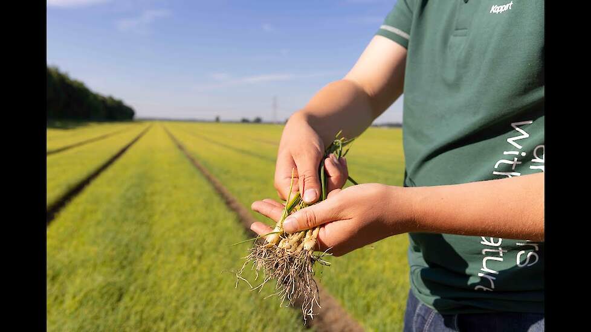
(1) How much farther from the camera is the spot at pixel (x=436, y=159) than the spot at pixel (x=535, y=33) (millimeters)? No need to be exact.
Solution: ~63 millimetres.
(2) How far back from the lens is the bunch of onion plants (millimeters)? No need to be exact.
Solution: ~491 millimetres.
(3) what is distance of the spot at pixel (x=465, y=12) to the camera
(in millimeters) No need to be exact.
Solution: ~461 millimetres.
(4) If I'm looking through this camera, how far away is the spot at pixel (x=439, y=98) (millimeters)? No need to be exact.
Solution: ~477 millimetres.
